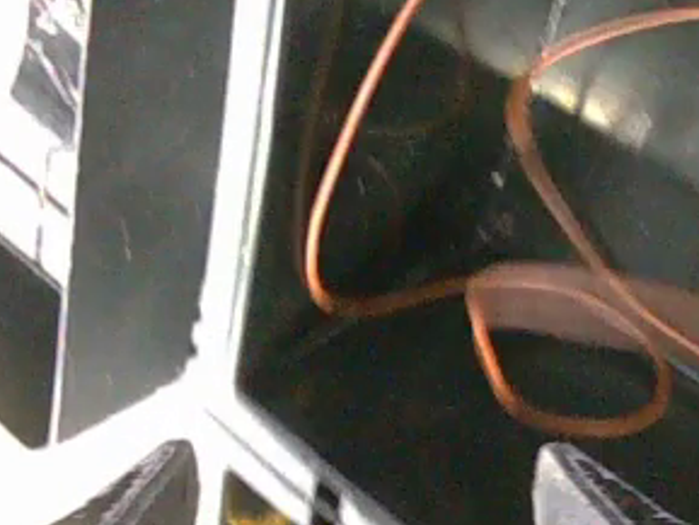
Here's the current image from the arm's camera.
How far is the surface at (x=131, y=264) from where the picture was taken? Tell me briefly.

Roughly 23.7 centimetres from the viewpoint.

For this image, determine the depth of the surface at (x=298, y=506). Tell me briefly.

16.7 centimetres.

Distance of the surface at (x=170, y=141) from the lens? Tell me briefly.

Looks like 22.1 centimetres.

